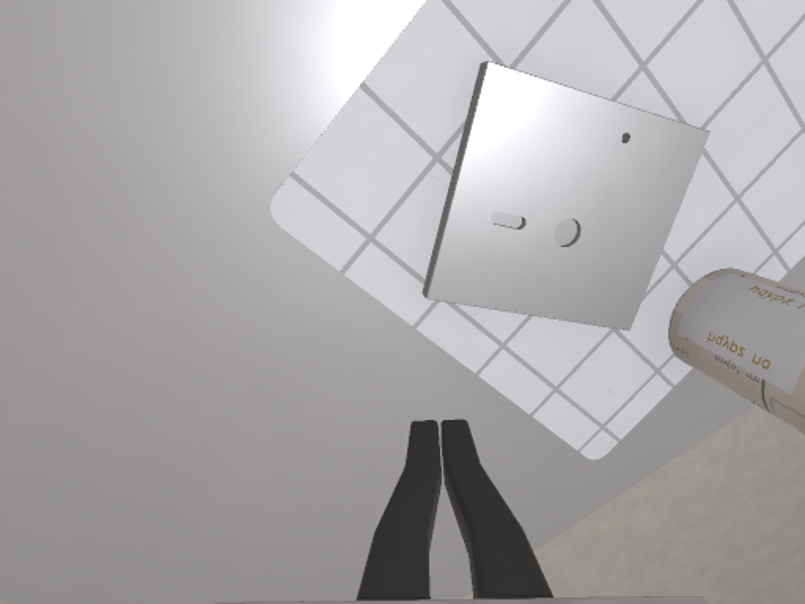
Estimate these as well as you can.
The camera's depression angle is 67°.
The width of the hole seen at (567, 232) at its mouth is 0.6 in.
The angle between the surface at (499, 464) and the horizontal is 0°.
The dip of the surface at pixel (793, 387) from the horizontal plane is 90°.
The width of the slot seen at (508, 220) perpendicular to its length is 0.3 in.
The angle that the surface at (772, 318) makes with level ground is 90°.
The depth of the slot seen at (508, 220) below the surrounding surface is 0.2 in.
